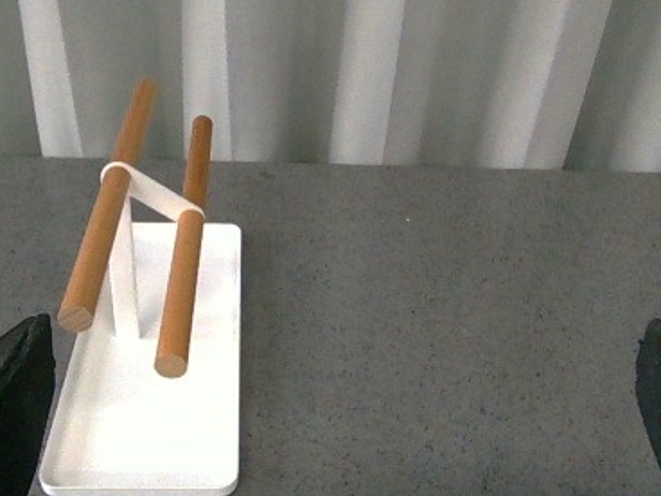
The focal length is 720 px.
Which object has the greater depth, pixel (x=317, y=477) or pixel (x=408, y=126)? Depth comparison of pixel (x=317, y=477) and pixel (x=408, y=126): the farther is pixel (x=408, y=126).
How far is pixel (x=354, y=475) from pixel (x=523, y=275)? The direct distance between pixel (x=354, y=475) and pixel (x=523, y=275) works out to 0.245 m.
am i right that pixel (x=354, y=475) is further from camera than pixel (x=523, y=275) no
Looking at this photo, what's the depth of pixel (x=35, y=85)? The distance between the lens and pixel (x=35, y=85) is 0.641 m.
how far between pixel (x=317, y=477) and pixel (x=295, y=261) Pixel (x=295, y=261) lies at a distance from pixel (x=317, y=477) of about 0.203 m.
Report the depth value at pixel (x=153, y=376). The camera depth at pixel (x=153, y=376) is 0.456 m.
In the actual world, pixel (x=35, y=85) is how far from pixel (x=408, y=126)? Taking depth into account, pixel (x=35, y=85) and pixel (x=408, y=126) are 0.357 m apart.
Along the viewing direction, how far away is pixel (x=295, y=261)? The camera is separated from pixel (x=295, y=261) by 0.575 m.
